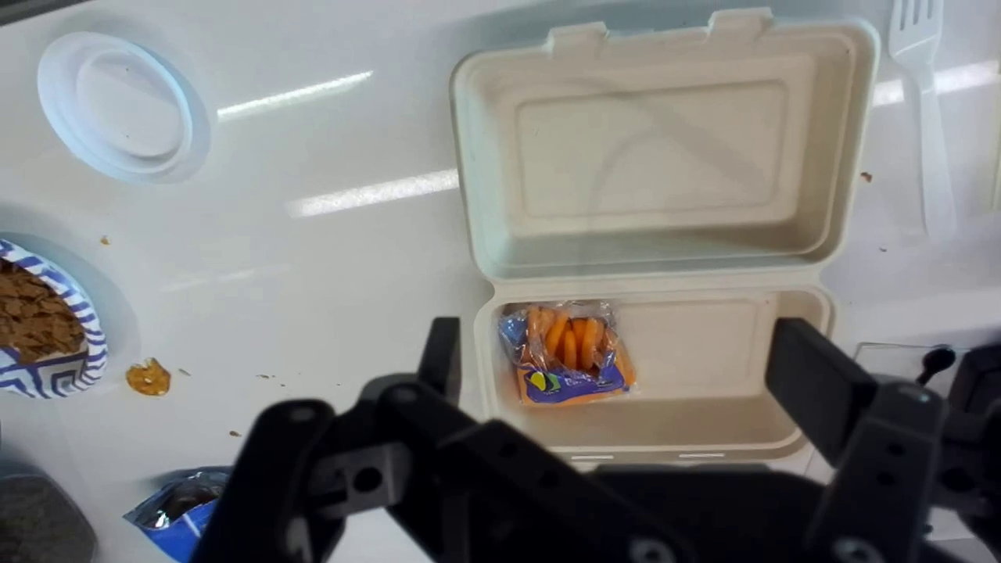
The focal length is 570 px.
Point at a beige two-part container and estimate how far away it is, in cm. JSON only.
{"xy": [661, 145], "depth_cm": 35.8}
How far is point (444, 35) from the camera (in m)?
0.341
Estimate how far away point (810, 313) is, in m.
0.391
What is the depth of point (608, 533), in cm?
7.2
